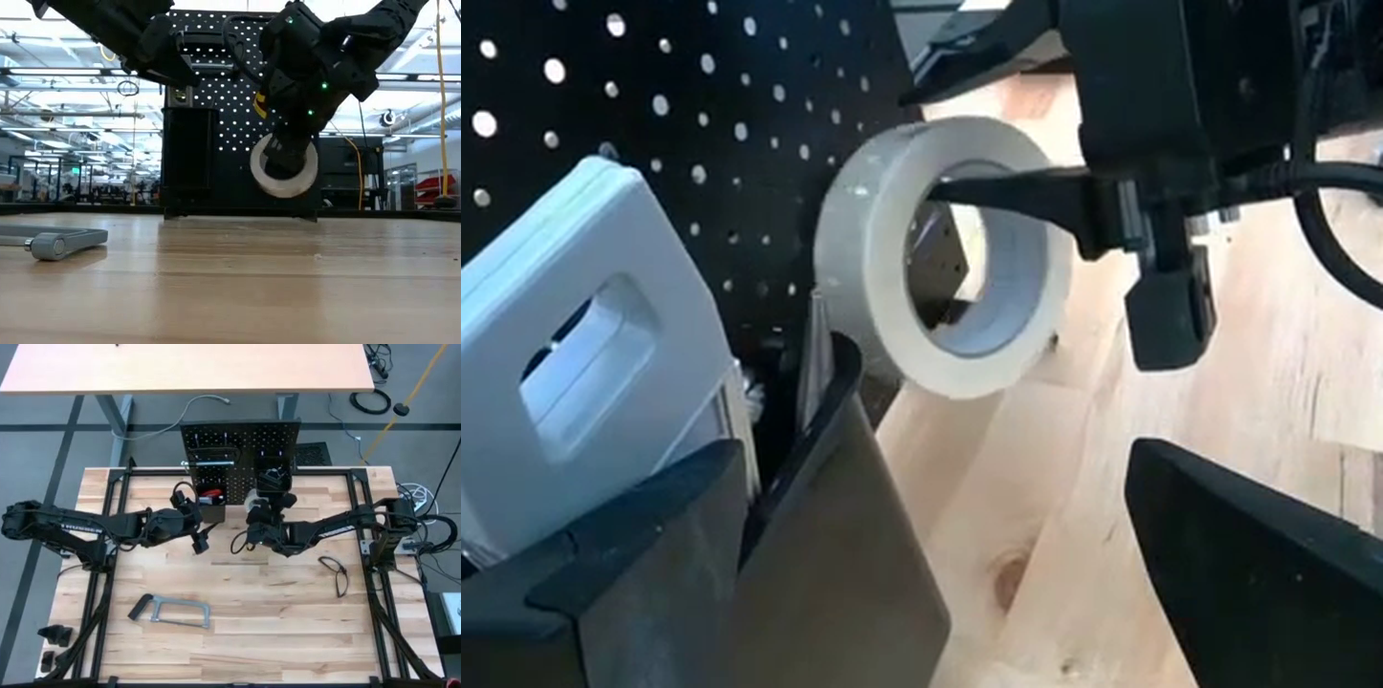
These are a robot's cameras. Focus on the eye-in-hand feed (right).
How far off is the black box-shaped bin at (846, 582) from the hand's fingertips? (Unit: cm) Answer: 7.6 cm
